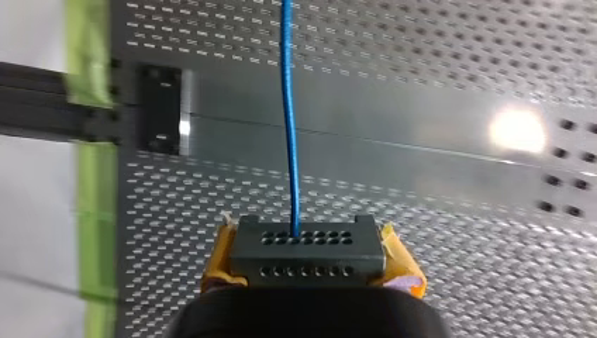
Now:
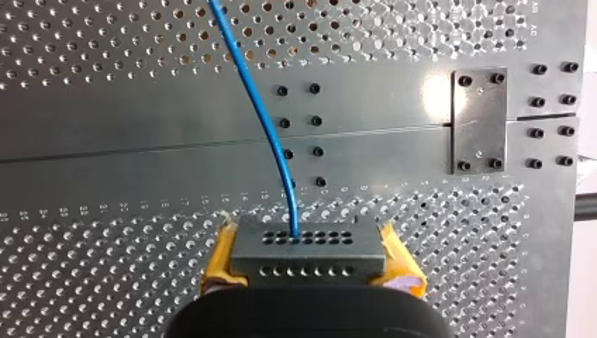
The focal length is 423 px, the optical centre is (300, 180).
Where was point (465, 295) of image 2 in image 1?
out of view
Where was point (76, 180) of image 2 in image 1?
[362, 161]
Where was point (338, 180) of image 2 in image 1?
[590, 215]
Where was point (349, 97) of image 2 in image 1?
out of view
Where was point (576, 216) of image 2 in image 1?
out of view
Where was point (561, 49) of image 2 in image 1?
out of view
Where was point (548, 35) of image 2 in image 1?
out of view
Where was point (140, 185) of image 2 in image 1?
[414, 177]
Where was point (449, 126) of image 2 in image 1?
out of view
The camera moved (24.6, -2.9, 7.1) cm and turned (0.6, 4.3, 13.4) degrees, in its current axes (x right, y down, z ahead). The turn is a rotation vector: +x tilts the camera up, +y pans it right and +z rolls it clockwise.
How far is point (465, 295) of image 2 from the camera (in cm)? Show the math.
Same point in image 1: out of view, so can't triangulate
Depth ~ 45.3 cm
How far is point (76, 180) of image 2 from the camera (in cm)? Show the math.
Same point in image 1: (362, 161)
Lens distortion: small
With the camera's turn undone = (362, 161) rotated by (-0.6, -4.3, -13.4) degrees = (325, 155)
Shift in x = 325 - 76 = 249 px
Pixels from centre = 325 - 300 = 25 px
Depth = (focal length * move right - pixels from centre * move ahead) / shift = (423 * 24.6 - 25 * 7.1) / 249 = (10405.8 - 177.5) / 249 = 10228.3 / 249 = 41.1 cm
